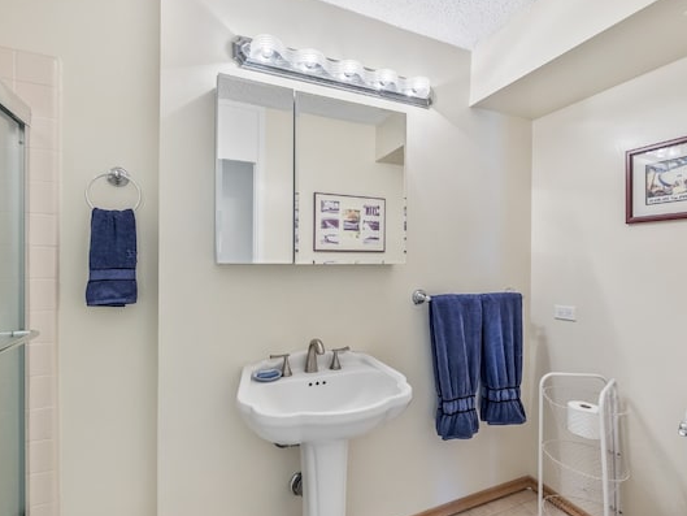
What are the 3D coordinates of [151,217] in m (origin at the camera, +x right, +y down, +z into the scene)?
(-0.75, -0.16, 1.46)

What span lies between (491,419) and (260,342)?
1.21m

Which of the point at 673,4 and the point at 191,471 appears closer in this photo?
the point at 673,4

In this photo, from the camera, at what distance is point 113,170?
141cm

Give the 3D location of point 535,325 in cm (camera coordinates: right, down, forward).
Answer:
(112, 39, 200)

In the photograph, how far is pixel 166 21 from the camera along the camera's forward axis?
55.3 inches

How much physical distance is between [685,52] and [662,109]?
0.21 meters

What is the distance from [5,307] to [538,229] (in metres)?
2.39

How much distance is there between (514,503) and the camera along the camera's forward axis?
6.22 ft

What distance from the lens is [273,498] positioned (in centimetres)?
152

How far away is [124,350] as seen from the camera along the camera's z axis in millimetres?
1435

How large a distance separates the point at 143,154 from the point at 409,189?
3.77ft

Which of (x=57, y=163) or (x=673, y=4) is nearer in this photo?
(x=673, y=4)

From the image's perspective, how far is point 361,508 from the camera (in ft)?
5.43

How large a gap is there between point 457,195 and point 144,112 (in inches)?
57.5

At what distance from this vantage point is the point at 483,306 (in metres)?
1.79

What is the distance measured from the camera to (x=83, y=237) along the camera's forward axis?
1.40m

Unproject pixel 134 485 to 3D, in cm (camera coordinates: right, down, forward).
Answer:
(-81, 88, 144)

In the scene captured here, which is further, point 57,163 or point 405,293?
point 405,293

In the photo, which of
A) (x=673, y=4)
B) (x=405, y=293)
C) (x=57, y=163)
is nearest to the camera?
(x=673, y=4)

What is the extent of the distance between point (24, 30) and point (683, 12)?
7.42 ft

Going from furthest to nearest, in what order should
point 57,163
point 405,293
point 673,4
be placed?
point 405,293, point 57,163, point 673,4

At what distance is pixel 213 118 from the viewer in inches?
57.5
